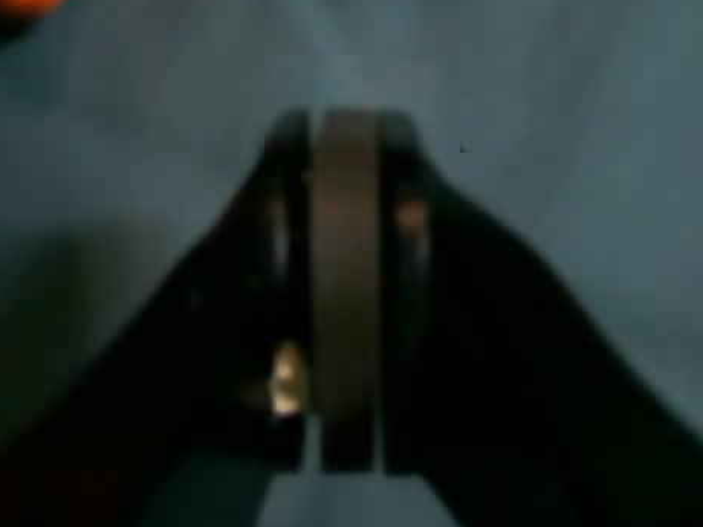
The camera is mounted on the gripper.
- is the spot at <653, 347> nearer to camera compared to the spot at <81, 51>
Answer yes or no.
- Yes.
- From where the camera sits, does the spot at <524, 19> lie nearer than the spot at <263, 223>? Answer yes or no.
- No.
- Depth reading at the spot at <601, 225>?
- Roughly 18.0 centimeters.
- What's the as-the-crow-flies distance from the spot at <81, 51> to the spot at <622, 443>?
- It comes to 19.3 centimeters.
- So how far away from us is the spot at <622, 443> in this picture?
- Maybe 6.5 centimeters.
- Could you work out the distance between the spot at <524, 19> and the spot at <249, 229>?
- Close to 12.3 centimeters.
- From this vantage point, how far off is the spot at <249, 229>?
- 8.8 centimeters from the camera.
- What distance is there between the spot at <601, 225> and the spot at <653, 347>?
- They're about 2.8 centimeters apart.
